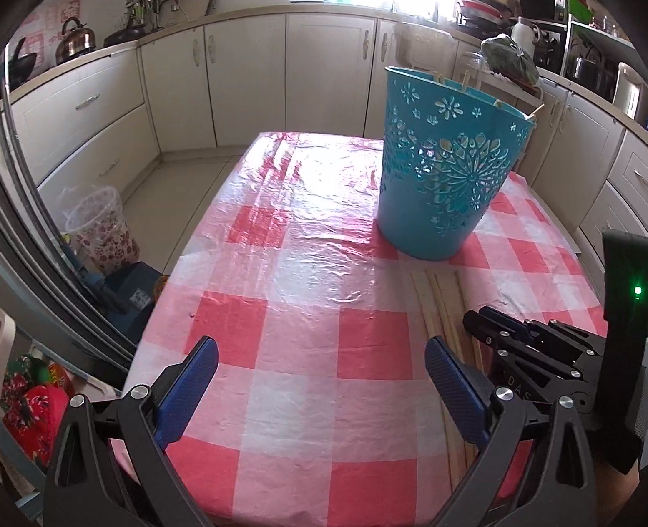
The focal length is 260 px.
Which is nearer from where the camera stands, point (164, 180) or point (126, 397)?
point (126, 397)

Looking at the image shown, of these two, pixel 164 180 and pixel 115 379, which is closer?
pixel 115 379

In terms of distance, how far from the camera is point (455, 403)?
74 millimetres

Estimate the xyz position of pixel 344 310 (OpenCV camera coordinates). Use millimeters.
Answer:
(16, 35, 191)

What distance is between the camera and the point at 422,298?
0.665 ft

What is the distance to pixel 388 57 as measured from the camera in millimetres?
781

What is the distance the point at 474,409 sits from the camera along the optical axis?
0.062 metres

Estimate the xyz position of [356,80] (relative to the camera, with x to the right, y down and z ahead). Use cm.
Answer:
(14.0, -77.3, 88.2)

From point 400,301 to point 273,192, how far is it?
18.3 cm

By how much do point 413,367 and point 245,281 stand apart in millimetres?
144

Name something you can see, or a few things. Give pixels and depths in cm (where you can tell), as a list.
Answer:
- red-and-white checked tablecloth [305, 254]: 22.6 cm
- turquoise cut-out basket [443, 183]: 16.6 cm
- small patterned bin [99, 233]

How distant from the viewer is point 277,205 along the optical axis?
10.53 inches

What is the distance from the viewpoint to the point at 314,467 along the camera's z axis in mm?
114

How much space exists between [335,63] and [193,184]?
0.826 metres

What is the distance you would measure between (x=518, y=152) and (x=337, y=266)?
180 millimetres

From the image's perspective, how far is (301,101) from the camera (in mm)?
970

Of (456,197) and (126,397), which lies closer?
(126,397)

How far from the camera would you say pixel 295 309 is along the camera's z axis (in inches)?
7.43
